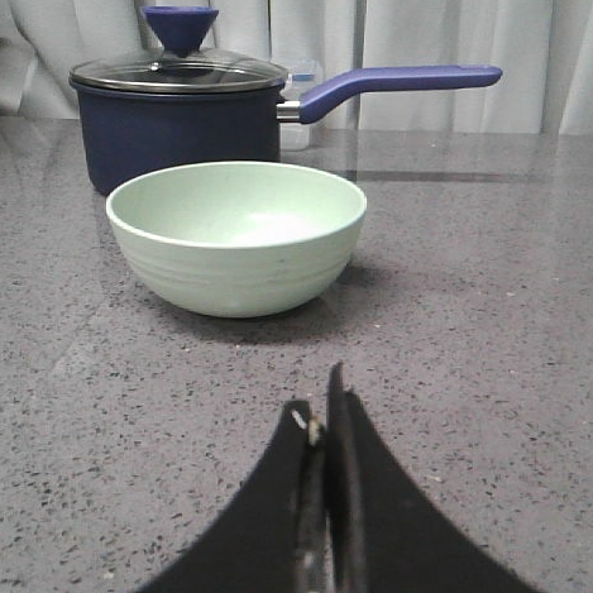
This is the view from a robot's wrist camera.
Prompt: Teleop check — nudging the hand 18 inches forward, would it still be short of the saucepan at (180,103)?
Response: No.

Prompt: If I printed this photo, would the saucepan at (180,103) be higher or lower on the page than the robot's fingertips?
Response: Higher.

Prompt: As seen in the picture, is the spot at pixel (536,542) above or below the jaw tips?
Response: Below.

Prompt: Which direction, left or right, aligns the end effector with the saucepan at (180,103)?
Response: Left.

